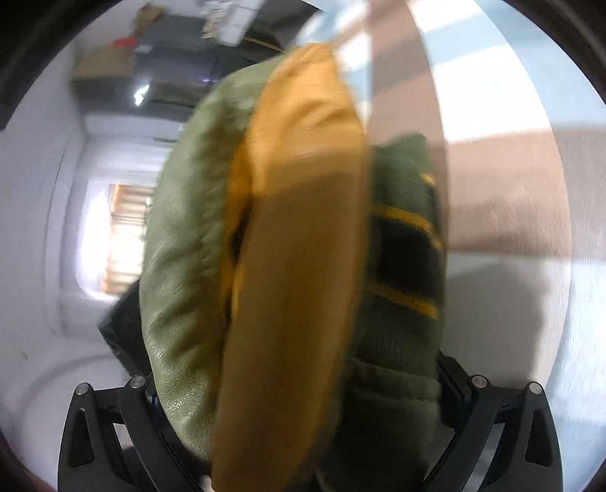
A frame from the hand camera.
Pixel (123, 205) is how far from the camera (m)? 2.867 meters
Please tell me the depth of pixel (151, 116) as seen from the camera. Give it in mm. 1785 millimeters
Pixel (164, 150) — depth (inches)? 93.6 inches
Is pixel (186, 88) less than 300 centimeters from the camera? yes
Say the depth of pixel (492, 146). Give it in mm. 74 millimeters
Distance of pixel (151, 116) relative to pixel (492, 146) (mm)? 2947 millimeters
